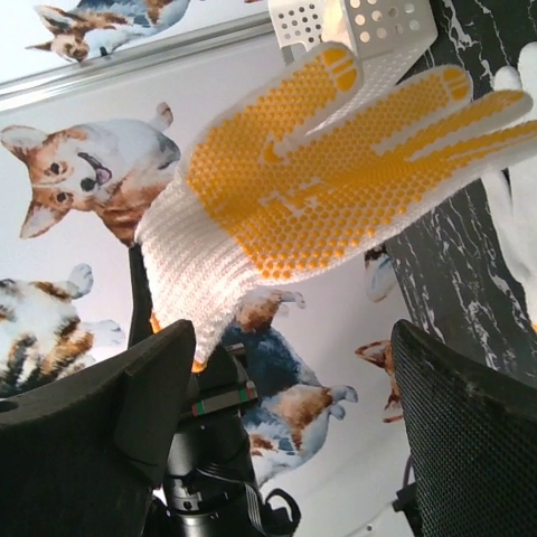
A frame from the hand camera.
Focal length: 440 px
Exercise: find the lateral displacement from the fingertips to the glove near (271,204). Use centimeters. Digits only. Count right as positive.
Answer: -1.1
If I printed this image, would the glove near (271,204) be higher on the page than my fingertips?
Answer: yes
